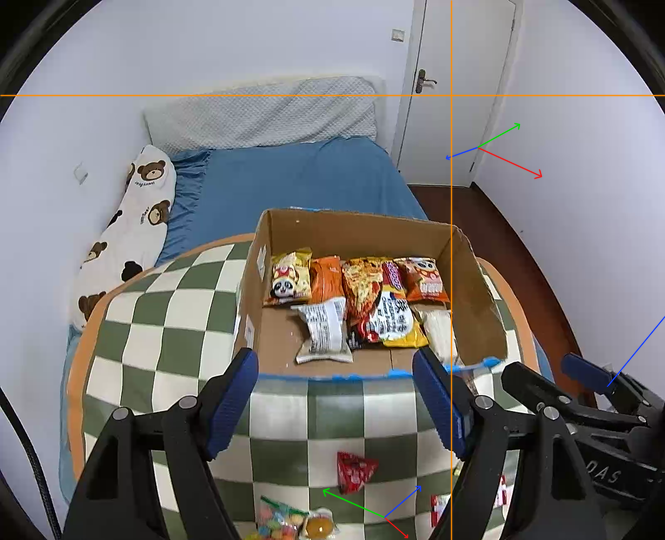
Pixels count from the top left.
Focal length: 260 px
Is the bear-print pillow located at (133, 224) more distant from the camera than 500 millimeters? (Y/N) Y.
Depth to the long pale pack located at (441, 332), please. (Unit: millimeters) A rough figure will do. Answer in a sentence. The camera is 369 millimeters from the long pale pack located at (441, 332).
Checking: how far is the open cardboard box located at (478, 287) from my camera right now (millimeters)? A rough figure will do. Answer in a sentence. Its depth is about 359 millimeters.
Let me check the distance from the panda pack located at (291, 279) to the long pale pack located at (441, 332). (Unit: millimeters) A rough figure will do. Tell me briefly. Around 245 millimeters, point to point.
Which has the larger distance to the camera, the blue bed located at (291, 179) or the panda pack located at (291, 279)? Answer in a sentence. I'd go with the blue bed.
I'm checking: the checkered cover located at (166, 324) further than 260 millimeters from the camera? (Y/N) Y.
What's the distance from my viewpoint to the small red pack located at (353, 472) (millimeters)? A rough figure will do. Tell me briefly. About 268 millimeters from the camera.
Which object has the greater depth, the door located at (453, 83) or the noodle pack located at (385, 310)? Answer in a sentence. The door is further away.
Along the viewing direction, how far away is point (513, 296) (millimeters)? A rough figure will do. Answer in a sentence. It's about 466 millimeters away.
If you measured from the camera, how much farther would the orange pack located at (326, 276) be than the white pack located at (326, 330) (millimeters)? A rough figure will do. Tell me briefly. Approximately 57 millimeters.
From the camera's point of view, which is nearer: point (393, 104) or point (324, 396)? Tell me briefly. Point (324, 396).
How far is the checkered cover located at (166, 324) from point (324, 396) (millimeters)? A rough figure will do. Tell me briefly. 277 millimeters
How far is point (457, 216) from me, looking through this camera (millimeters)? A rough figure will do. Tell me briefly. Somewhere near 1885 millimeters.
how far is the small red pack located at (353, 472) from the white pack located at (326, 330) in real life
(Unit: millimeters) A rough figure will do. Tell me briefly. Estimated: 203 millimeters.
